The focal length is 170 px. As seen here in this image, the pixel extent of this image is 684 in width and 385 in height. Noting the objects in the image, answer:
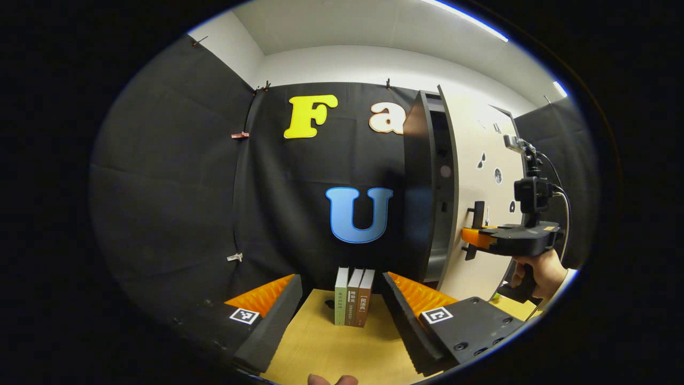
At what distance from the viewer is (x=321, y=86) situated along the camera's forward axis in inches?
33.41

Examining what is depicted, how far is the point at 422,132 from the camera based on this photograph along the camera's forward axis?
0.433 metres

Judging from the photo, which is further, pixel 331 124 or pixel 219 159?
pixel 331 124

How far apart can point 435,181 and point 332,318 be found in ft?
2.375

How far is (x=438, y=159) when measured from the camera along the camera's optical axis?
679 mm

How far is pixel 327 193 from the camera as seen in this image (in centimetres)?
84.0

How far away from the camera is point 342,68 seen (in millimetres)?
855

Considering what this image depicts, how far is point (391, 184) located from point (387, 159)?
0.487 ft

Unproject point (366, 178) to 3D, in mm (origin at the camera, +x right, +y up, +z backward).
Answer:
(130, 83, -839)

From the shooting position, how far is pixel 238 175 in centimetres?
78.7

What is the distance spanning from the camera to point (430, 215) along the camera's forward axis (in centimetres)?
38.9

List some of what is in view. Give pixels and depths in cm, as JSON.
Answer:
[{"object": "cabinet", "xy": [421, 187], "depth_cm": 46.7}]

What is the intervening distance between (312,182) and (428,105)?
647 mm

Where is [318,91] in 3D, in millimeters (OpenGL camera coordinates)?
(-133, 698, -848)

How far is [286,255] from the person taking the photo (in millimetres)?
839

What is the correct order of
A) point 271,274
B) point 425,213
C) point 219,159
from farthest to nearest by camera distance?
point 271,274, point 219,159, point 425,213

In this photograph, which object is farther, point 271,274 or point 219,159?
point 271,274

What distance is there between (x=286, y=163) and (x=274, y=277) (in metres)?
0.714
